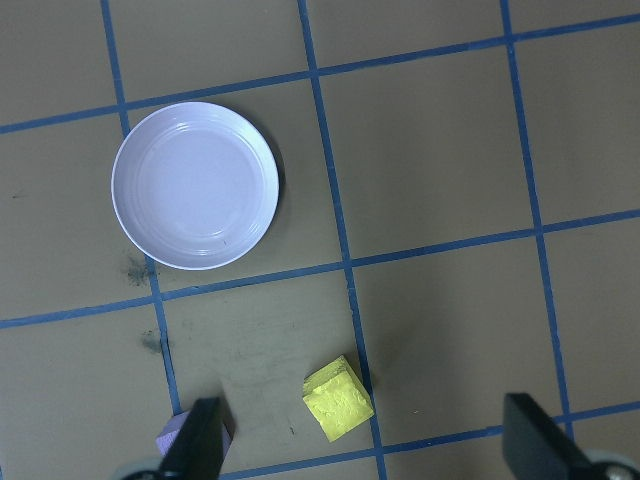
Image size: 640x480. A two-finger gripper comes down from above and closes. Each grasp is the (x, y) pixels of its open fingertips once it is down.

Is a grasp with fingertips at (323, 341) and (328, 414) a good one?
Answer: No

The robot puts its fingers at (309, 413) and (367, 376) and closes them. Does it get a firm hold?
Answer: Yes

